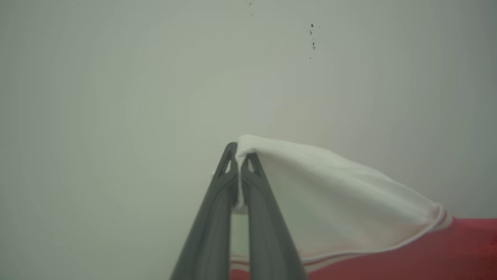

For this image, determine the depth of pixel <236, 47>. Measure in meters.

The camera is separated from pixel <236, 47> by 0.380 meters.

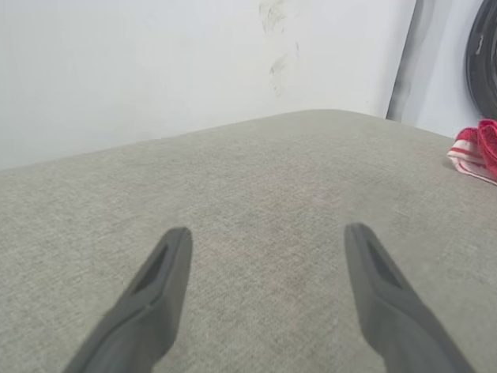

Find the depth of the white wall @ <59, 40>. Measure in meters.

The camera sees the white wall @ <59, 40> at a depth of 0.457 meters.

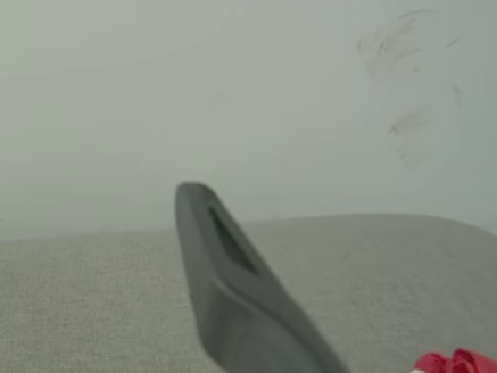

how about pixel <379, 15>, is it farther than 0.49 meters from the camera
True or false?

true

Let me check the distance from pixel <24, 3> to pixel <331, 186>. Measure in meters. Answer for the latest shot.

Pixel <24, 3> and pixel <331, 186> sit about 0.416 meters from each other.

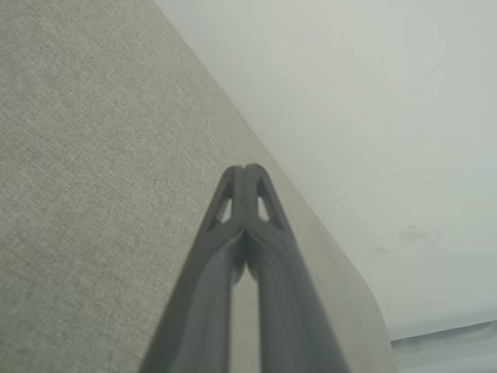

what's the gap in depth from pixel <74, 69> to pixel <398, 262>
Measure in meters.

The depth gap between pixel <74, 69> and the farther pixel <398, 262> is 0.711 meters.

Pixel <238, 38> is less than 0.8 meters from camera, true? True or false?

true

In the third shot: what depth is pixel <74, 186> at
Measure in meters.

Measured from the camera, pixel <74, 186> is 0.644 meters away.

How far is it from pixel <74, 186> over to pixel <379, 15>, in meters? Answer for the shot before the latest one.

distance from pixel <74, 186> to pixel <379, 15> is roughly 0.382 meters

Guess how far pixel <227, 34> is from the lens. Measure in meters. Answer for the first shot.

The distance from the camera to pixel <227, 34> is 0.377 meters.

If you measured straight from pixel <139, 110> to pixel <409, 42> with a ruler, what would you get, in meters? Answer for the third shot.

Pixel <139, 110> and pixel <409, 42> sit about 0.298 meters from each other.

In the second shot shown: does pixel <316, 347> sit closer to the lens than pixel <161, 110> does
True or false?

true

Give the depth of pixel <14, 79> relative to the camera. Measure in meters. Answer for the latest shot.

The depth at pixel <14, 79> is 0.184 meters.

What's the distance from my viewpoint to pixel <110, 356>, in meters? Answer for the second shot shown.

Measured from the camera, pixel <110, 356> is 0.065 meters away.

